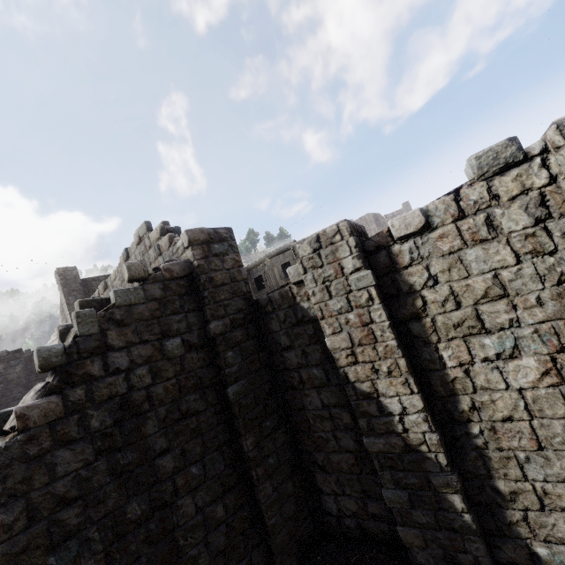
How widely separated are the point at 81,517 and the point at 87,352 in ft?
8.02

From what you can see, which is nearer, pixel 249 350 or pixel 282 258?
pixel 249 350

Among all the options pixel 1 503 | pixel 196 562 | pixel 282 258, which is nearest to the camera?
pixel 1 503

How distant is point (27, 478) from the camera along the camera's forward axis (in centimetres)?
404

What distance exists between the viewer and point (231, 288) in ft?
22.5

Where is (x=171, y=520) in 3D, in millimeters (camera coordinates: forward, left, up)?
(4980, 1953, -4194)

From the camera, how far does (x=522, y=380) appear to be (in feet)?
14.5

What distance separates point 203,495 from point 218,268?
461 cm

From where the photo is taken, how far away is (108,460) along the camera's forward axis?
467cm

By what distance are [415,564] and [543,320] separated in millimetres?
4717

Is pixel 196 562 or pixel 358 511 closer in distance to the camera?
pixel 196 562

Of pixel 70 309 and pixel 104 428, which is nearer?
pixel 104 428

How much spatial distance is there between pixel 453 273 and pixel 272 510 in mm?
5913

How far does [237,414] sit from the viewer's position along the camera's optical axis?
6.05 metres

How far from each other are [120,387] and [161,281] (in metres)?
2.19

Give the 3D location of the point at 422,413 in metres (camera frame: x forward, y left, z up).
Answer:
(4.84, -2.40, -2.24)

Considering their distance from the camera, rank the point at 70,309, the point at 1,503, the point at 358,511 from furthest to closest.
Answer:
the point at 70,309 → the point at 358,511 → the point at 1,503

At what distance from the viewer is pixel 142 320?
5.63 meters

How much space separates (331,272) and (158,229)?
17.7 ft

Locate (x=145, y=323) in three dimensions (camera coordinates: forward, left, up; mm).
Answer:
(5648, 2745, -821)

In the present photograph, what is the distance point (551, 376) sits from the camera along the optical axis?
13.9 feet

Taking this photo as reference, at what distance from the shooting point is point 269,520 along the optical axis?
5.78 m

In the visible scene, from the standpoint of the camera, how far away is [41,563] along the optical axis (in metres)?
3.84
